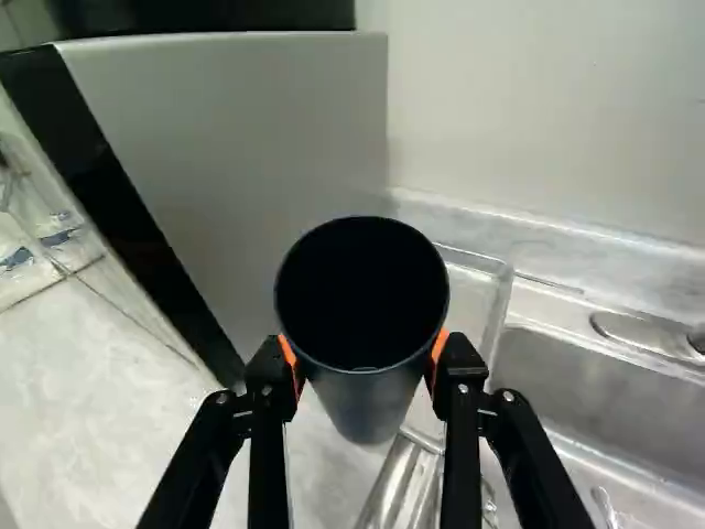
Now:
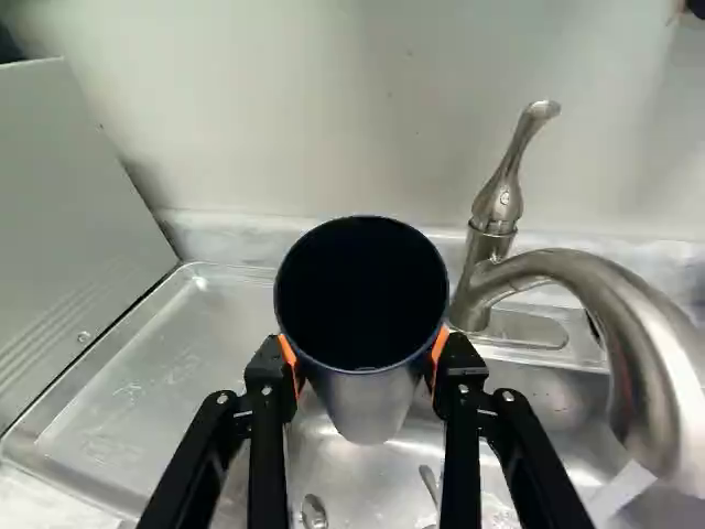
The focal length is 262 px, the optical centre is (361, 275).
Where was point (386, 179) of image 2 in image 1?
[647, 185]
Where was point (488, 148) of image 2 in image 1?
out of view
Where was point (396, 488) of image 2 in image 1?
hidden
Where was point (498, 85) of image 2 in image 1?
out of view
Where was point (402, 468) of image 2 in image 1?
[573, 483]
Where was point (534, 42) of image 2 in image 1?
out of view
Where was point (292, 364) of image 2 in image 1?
on the gripper
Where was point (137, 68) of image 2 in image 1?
[425, 53]
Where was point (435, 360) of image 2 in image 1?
on the gripper
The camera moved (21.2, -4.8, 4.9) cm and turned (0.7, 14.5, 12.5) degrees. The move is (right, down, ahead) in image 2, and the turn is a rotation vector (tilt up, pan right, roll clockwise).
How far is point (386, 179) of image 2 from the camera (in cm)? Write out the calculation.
Same point in image 1: (647, 185)
Lens distortion: too large to triangulate
Depth by eye ≈ 35.8 cm
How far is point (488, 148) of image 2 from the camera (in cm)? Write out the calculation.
Same point in image 1: out of view, so can't triangulate
Depth by eye ≈ 31.2 cm
